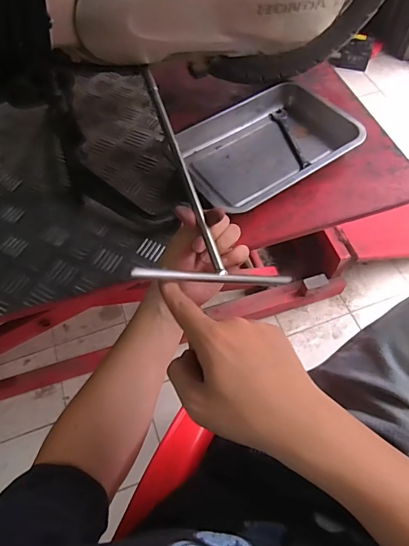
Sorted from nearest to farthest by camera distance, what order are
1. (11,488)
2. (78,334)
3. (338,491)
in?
(338,491) → (11,488) → (78,334)

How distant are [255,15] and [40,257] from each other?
43.7 cm

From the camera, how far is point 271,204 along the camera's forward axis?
0.634m

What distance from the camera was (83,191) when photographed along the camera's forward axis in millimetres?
642

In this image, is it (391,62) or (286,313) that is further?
(391,62)

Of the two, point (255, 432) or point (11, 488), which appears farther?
point (11, 488)

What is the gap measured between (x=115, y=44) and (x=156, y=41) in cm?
4.8

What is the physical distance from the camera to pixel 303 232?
609 mm

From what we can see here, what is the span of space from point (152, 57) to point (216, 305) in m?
0.724

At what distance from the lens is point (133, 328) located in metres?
0.455

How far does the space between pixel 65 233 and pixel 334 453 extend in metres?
0.520

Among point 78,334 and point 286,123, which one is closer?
point 286,123

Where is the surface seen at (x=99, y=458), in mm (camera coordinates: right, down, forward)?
(-111, 196, 412)

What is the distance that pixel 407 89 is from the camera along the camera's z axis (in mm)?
1593

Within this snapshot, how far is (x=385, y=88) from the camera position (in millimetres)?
1601

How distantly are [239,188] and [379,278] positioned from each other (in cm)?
72.9

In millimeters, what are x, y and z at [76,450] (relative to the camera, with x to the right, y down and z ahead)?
(-136, 188, 413)

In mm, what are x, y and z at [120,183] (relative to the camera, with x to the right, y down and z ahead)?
(-146, -155, 674)

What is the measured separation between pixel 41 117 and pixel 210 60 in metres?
0.418

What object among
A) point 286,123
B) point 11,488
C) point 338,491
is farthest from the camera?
point 286,123

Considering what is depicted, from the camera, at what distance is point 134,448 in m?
0.435

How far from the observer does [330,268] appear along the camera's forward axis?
3.371 ft

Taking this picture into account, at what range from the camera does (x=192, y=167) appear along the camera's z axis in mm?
675
